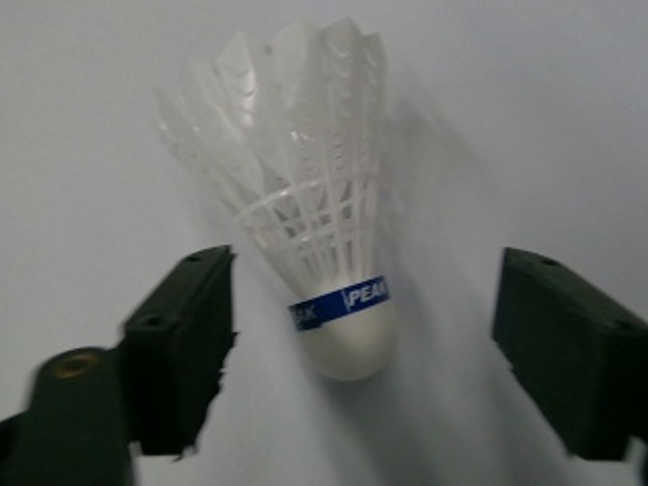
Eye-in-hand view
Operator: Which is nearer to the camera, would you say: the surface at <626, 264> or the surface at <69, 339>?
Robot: the surface at <626, 264>
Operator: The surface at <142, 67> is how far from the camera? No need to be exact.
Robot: 18 centimetres
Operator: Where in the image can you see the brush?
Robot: not in the image
